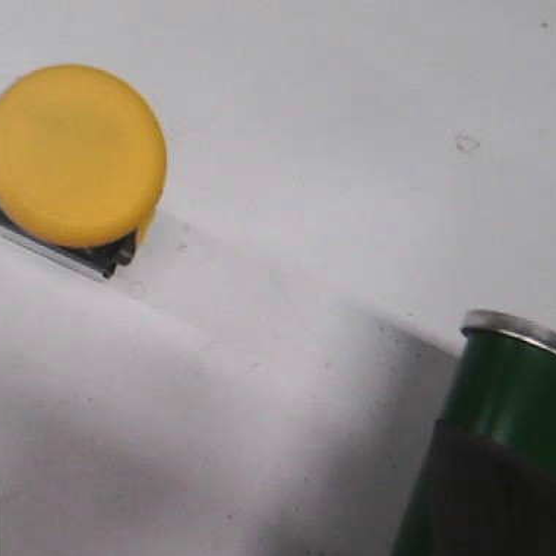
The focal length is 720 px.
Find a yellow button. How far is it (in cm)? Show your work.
Location: (72, 138)
Opposite edges: (74, 66), (74, 246)
Apparent size = 246 - 66 = 180 px
Actual size ~ 3.8 cm
Depth = focal length * actual size / apparent size = 720 * 3.8 / 180 = 15.2 cm
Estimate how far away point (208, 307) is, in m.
0.231
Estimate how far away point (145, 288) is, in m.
0.227
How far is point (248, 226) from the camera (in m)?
0.235
